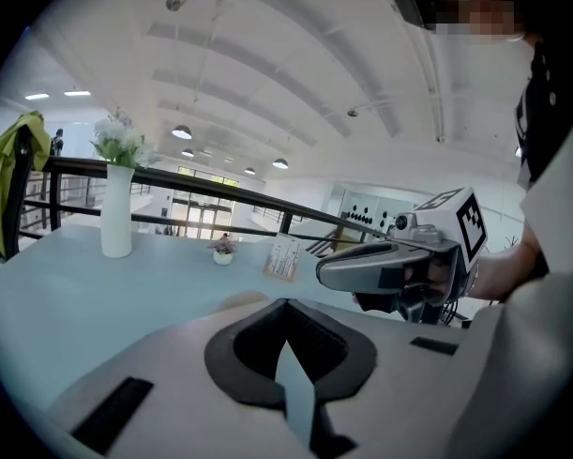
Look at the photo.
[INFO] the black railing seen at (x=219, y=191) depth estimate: 64.9 cm
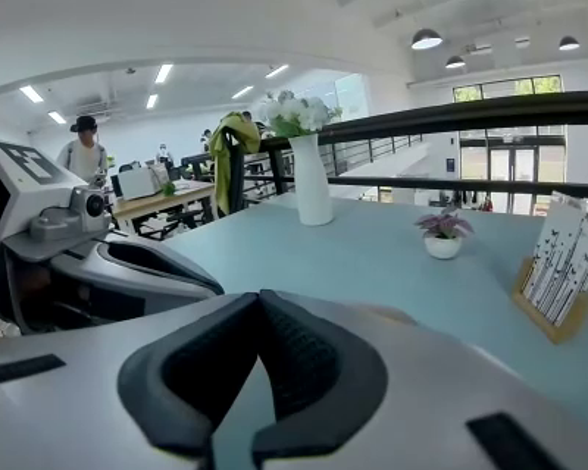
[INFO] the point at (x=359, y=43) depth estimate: 352.3 cm
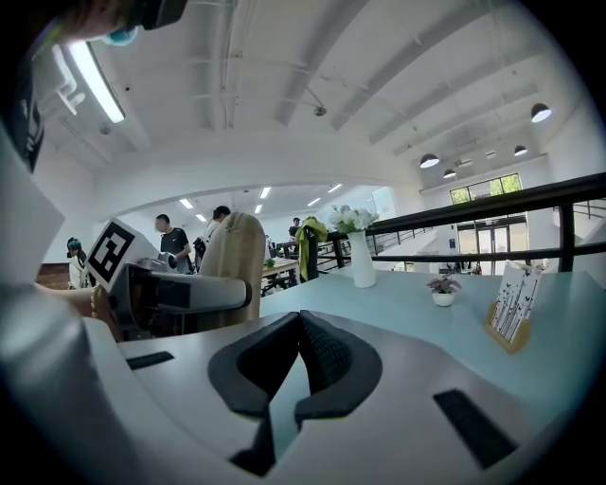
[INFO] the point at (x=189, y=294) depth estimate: 10.0 cm
